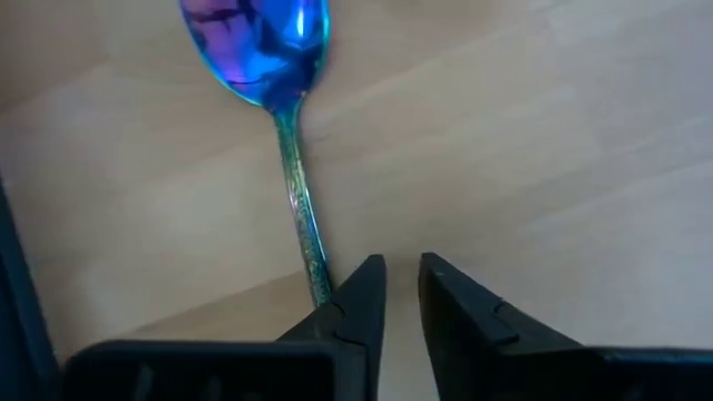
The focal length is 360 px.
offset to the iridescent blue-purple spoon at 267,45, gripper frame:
1.5 inches left, 2.5 inches up and 0.8 inches forward
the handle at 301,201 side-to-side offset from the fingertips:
1.1 inches left
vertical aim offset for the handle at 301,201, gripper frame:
0.7 inches up
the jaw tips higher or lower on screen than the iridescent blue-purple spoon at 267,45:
lower
